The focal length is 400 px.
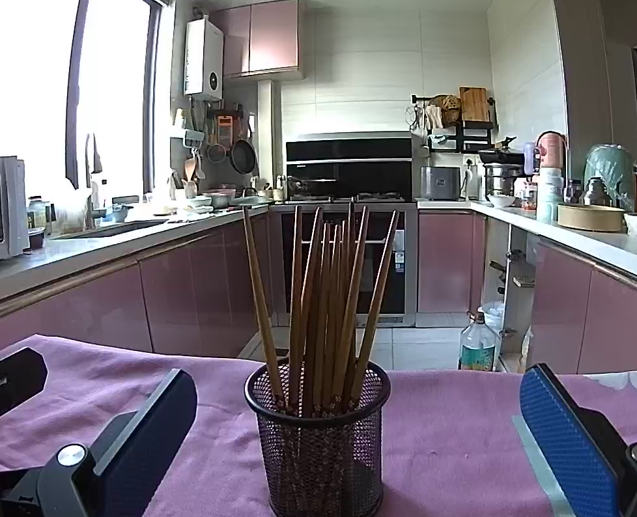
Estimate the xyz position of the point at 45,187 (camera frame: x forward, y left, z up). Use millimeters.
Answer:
(1409, 1185, 303)

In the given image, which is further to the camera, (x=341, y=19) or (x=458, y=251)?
(x=341, y=19)

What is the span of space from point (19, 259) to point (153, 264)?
46.7 centimetres

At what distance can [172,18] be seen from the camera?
2097 millimetres

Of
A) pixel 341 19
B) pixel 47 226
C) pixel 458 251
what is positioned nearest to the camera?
pixel 47 226

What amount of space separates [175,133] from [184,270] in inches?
48.27

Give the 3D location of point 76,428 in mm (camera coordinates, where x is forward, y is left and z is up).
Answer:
(315, 242, -164)

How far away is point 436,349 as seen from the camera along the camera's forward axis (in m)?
2.103

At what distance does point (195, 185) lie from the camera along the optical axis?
7.776 feet

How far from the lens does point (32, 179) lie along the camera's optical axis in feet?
4.394

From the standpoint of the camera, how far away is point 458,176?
235.8cm

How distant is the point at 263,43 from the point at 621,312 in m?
2.685

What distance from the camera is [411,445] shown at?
303 millimetres

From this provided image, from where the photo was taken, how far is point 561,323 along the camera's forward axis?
101.5 cm

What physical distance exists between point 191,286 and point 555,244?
1.280m

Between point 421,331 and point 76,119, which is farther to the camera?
point 421,331

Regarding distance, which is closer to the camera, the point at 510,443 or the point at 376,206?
the point at 510,443

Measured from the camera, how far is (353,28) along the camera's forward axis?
8.718 ft

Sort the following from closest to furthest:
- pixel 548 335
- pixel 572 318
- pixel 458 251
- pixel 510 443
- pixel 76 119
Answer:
pixel 510 443 < pixel 572 318 < pixel 548 335 < pixel 76 119 < pixel 458 251

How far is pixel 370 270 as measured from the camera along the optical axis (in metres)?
2.441

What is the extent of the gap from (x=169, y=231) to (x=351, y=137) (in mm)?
1763

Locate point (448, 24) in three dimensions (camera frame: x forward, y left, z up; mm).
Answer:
(2538, -945, 1786)

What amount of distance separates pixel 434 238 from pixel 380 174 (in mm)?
653
